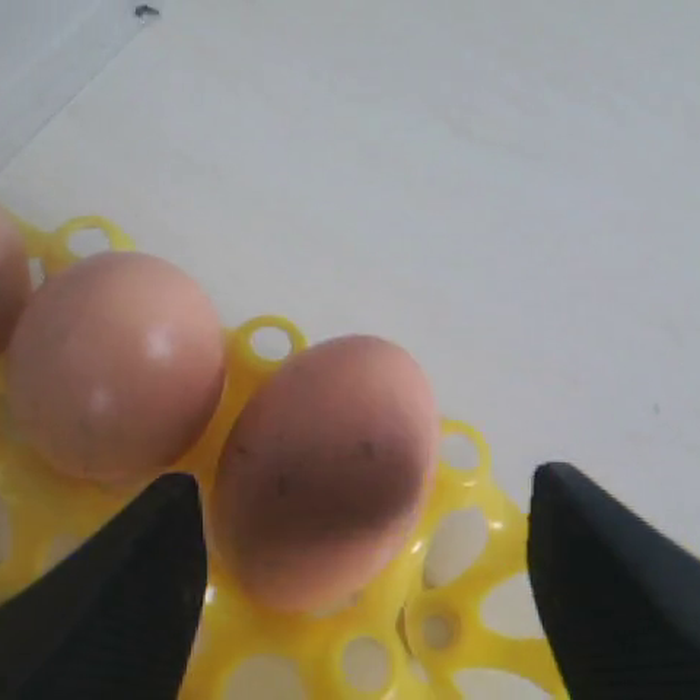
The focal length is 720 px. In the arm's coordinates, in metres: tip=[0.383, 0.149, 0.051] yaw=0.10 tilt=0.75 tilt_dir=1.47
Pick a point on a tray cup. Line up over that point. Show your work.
Tray cup: pixel (330, 642)
Going straight down, the gripper lands at: (353, 529)
Gap right in the image ~ 0.002 m
Gap up in the image ~ -0.019 m
Image right, in the arm's axes = (cos(yaw), sin(yaw)) = (cos(0.10), sin(0.10)) = (0.995, 0.100)
Image up, in the arm's axes = (-sin(yaw), cos(yaw)) = (-0.100, 0.995)
Move = gap right * image right + gap up * image up = 0.002 * (0.995, 0.100) + (-0.019) * (-0.100, 0.995) = (0.004, -0.019) m
New position = tip + move = (0.383, 0.149) + (0.004, -0.019) = (0.387, 0.130) m
Length of the move = sqrt(0.004**2 + (-0.019)**2) = 0.019 m
Lined up before the move (within 0.02 m)? 0.019 < 0.02, so yes
